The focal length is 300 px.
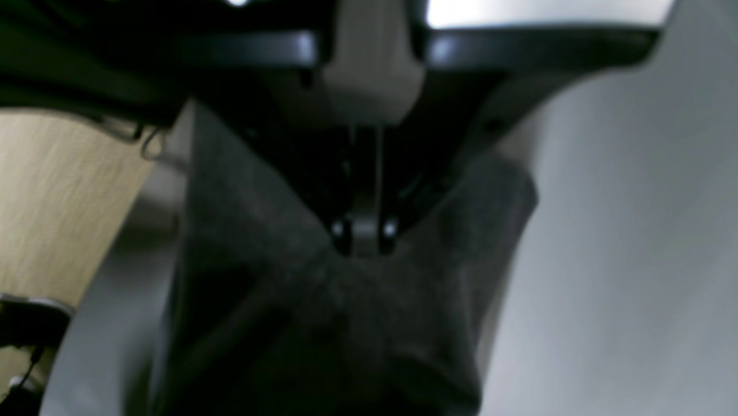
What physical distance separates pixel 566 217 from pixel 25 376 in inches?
44.71

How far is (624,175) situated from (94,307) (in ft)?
0.94

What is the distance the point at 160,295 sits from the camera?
157mm

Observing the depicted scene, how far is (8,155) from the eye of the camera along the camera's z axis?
2.480 ft

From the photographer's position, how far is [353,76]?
155mm

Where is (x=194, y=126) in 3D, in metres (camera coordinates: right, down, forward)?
(-0.085, -0.039, 0.153)

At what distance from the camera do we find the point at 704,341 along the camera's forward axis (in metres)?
0.19

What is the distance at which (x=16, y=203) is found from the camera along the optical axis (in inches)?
30.08

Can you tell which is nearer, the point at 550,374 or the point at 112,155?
the point at 550,374

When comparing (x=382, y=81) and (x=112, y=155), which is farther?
(x=112, y=155)

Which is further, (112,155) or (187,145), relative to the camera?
(112,155)

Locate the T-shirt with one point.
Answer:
[372, 326]

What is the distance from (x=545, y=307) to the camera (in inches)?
6.95

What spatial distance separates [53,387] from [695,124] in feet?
1.25

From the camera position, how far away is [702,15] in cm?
17.9

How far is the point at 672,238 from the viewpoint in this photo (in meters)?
0.18

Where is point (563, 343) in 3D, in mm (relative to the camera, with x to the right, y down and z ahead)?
(108, 76, 178)

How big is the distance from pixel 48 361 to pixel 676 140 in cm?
114.6
